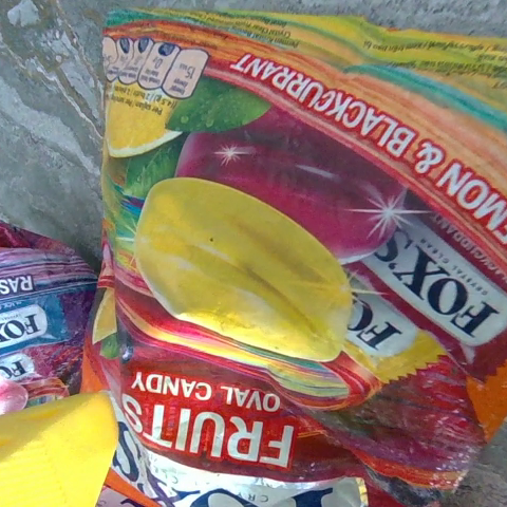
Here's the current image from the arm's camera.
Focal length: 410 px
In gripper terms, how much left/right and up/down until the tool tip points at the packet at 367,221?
right by 8 mm; up by 46 mm
